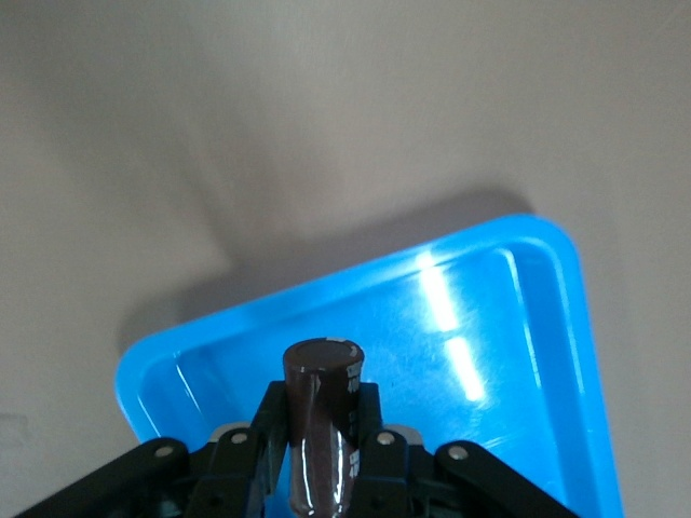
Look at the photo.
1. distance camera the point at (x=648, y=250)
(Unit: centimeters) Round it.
25
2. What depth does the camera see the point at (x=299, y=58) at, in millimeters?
213
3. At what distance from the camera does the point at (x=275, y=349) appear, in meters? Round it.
0.25
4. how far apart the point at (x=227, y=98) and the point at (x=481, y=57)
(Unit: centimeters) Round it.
13
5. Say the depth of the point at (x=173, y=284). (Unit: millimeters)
243
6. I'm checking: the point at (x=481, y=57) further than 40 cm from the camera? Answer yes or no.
No.
